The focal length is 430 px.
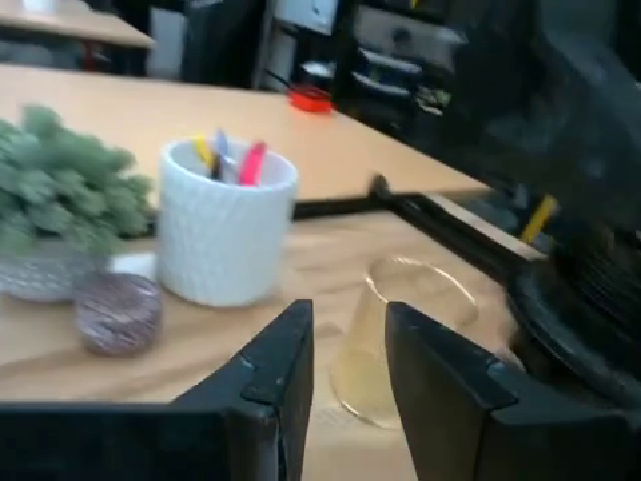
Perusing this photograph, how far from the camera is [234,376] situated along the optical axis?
0.214ft

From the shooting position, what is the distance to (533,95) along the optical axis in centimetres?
14.2

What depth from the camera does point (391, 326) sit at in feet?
0.31

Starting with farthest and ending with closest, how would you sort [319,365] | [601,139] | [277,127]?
[277,127] → [319,365] → [601,139]

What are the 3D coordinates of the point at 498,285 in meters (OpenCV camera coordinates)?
(0.240, 0.061, 0.595)

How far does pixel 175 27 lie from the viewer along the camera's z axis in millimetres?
3294

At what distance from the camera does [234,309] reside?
15.88 inches

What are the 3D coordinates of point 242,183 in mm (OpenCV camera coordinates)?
(-75, -54, 406)

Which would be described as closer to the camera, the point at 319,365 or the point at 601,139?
the point at 601,139

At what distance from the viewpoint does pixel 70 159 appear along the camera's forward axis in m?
0.30

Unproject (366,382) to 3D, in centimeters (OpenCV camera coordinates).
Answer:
(3.4, 10.7, 32.5)

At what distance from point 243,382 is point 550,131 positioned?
0.13 m

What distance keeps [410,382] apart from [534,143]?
0.330 feet

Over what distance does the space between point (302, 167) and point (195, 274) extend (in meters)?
0.50

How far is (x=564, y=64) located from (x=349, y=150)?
3.080 feet

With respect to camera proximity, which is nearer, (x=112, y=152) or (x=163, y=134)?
(x=112, y=152)

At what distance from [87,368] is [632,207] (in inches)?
12.70

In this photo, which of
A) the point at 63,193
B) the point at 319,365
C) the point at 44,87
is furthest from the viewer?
the point at 44,87

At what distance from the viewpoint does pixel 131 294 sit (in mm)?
321

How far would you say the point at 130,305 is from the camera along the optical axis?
0.31 metres

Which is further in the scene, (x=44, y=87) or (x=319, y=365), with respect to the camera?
(x=44, y=87)

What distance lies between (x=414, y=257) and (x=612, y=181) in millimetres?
482

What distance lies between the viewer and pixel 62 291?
324mm
